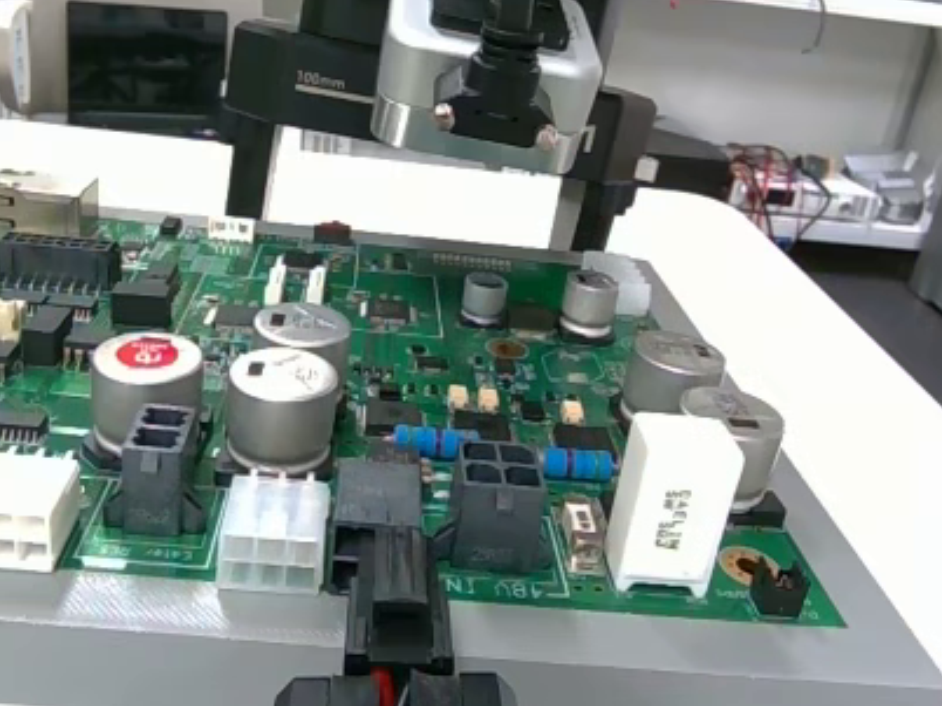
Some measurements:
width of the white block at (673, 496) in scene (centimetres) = 1.6
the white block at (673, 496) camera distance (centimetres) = 13.4
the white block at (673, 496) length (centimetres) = 2.5
